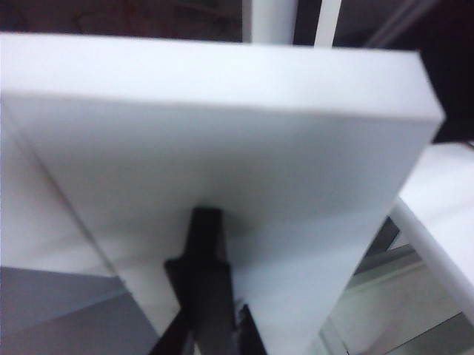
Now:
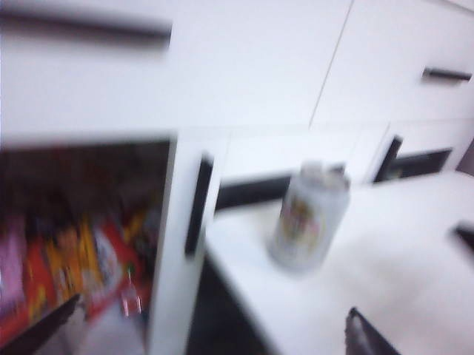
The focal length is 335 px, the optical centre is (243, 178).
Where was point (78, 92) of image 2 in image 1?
out of view
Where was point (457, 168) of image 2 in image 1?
out of view
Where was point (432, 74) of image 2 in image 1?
out of view
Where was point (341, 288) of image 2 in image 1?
out of view
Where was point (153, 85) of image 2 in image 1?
out of view
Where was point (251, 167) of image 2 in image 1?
out of view
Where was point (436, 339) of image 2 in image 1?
out of view
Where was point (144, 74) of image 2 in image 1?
out of view
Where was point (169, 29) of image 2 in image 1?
out of view
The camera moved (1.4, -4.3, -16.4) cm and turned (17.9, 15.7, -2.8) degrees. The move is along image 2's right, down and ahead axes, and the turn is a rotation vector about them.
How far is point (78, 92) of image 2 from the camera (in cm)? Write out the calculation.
Same point in image 1: out of view, so can't triangulate
Depth by eye ≈ 28.4 cm
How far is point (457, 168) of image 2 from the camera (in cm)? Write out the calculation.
Same point in image 1: out of view, so can't triangulate
Depth by eye ≈ 85.0 cm
